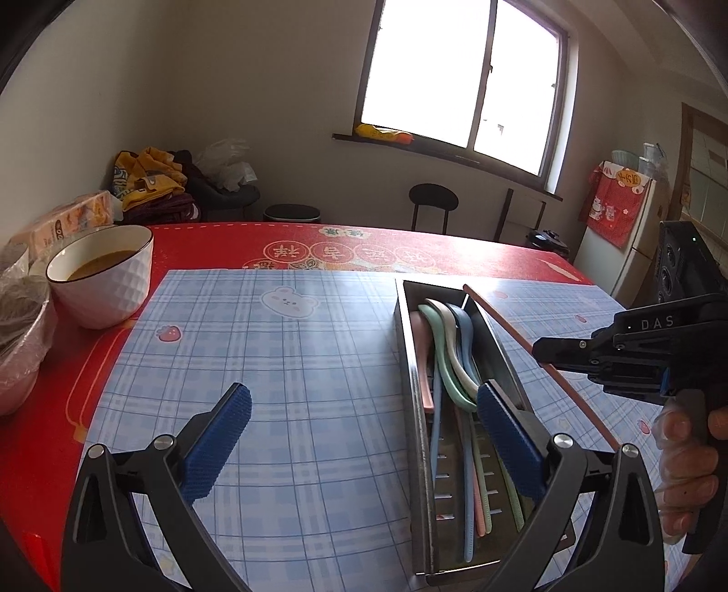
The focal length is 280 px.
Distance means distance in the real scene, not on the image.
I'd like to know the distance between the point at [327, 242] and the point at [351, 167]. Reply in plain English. It comes to 832 mm.
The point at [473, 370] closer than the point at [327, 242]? Yes
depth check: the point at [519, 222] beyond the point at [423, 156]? Yes
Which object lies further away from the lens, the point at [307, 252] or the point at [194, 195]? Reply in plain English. The point at [194, 195] is the more distant one.
